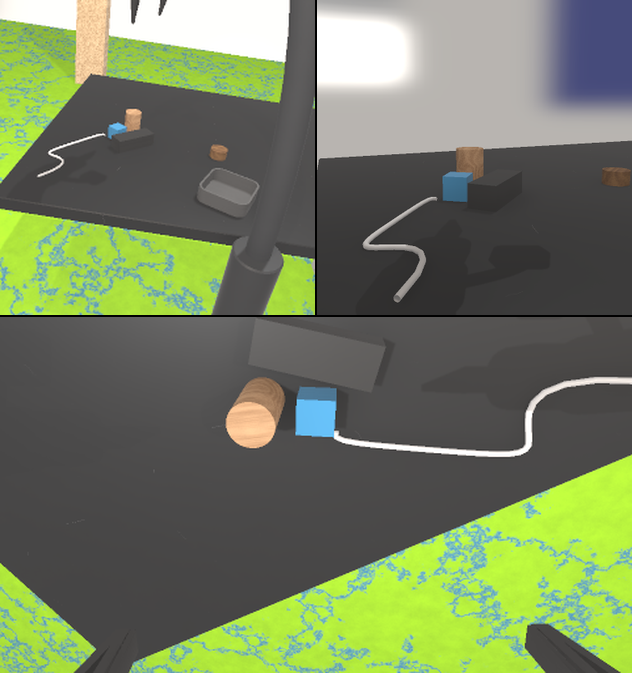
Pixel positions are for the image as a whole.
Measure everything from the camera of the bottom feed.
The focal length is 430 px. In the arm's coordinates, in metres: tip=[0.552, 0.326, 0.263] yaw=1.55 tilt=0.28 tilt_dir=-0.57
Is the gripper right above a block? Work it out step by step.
Block: pixel (316, 351)
Going straight down, the gripper lands at: (340, 325)
Offset right in the picture ≈ -0.019 m
Offset up in the picture ≈ -0.014 m
Picture right, in the arm's axes = (cos(yaw), sin(yaw)) = (cos(1.55), sin(1.55)) = (0.021, 1.000)
Picture up, in the arm's axes = (-sin(yaw), cos(yaw)) = (-1.000, 0.021)
Move = offset right · picture right + offset up · picture up = -0.019 · (0.021, 1.000) + (-0.014) · (-1.000, 0.021) = (0.014, -0.019) m
Target = tip + move = (0.552, 0.326) + (0.014, -0.019) = (0.566, 0.307) m
Distance to move = √(0.014² + (-0.019)²) = 0.024 m
Lined up (within 0.02 m)? 0.024 ≥ 0.02, so no
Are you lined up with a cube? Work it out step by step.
Cube: pixel (316, 411)
Going straight down, the gripper lands at: (340, 325)
Offset right in the picture ≈ -0.018 m
Offset up in the picture ≈ -0.066 m
Picture right, in the arm's axes = (cos(yaw), sin(yaw)) = (cos(1.55), sin(1.55)) = (0.021, 1.000)
Picture up, in the arm's axes = (-sin(yaw), cos(yaw)) = (-1.000, 0.021)
Move = offset right · picture right + offset up · picture up = -0.018 · (0.021, 1.000) + (-0.066) · (-1.000, 0.021) = (0.066, -0.019) m
Target = tip + move = (0.552, 0.326) + (0.066, -0.019) = (0.618, 0.307) m
Distance to move = √(0.066² + (-0.019)²) = 0.069 m
Lined up (within 0.02 m)? 0.069 ≥ 0.02, so no
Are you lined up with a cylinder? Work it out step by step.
Cylinder: pixel (256, 414)
Going straight down, the gripper lands at: (340, 325)
Offset right in the picture ≈ -0.064 m
Offset up in the picture ≈ -0.058 m
Picture right, in the arm's axes = (cos(yaw), sin(yaw)) = (cos(1.55), sin(1.55)) = (0.021, 1.000)
Picture up, in the arm's axes = (-sin(yaw), cos(yaw)) = (-1.000, 0.021)
Move = offset right · picture right + offset up · picture up = -0.064 · (0.021, 1.000) + (-0.058) · (-1.000, 0.021) = (0.057, -0.065) m
Target = tip + move = (0.552, 0.326) + (0.057, -0.065) = (0.609, 0.261) m
Distance to move = √(0.057² + (-0.065)²) = 0.086 m
Lined up (within 0.02 m)? 0.086 ≥ 0.02, so no
